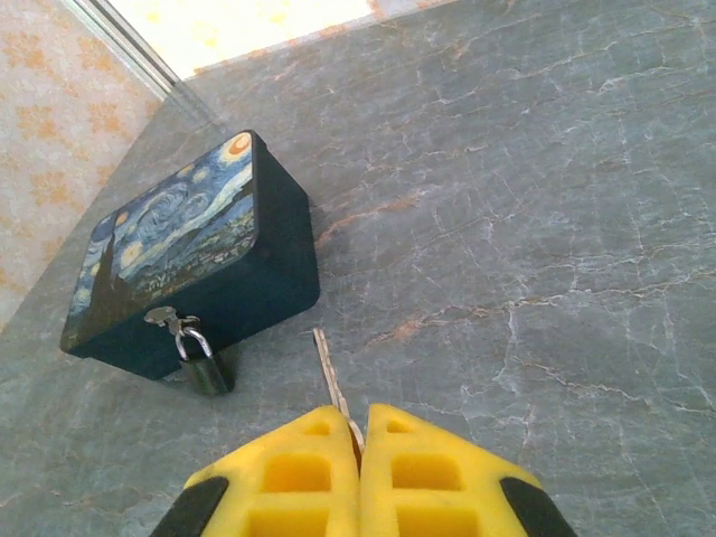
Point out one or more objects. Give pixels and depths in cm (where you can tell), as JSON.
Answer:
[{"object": "tin", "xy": [190, 263], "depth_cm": 27.3}, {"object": "padlock", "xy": [205, 367], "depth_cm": 29.5}, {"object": "key", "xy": [328, 369]}]

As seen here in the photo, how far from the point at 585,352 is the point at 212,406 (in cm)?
24.1

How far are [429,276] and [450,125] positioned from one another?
5.25 inches

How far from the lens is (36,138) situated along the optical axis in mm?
618

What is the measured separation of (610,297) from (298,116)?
351 mm

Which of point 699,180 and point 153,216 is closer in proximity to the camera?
point 699,180

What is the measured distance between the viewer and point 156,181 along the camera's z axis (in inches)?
21.35

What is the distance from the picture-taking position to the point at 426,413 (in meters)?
0.231

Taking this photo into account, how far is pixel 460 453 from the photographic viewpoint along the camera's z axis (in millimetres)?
71

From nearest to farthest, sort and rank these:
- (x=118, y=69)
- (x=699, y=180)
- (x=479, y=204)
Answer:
1. (x=699, y=180)
2. (x=479, y=204)
3. (x=118, y=69)

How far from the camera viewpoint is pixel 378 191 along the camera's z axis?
33.7 cm

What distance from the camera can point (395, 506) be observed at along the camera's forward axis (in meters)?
0.058

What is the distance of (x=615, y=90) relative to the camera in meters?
0.280

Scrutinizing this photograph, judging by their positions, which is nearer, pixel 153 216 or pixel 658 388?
pixel 658 388

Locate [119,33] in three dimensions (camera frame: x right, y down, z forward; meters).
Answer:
(-0.379, -0.361, 0.674)

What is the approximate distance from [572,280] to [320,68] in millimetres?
380

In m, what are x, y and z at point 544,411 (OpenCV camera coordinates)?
(0.085, 0.069, 0.204)

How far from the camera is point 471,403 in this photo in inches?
8.75
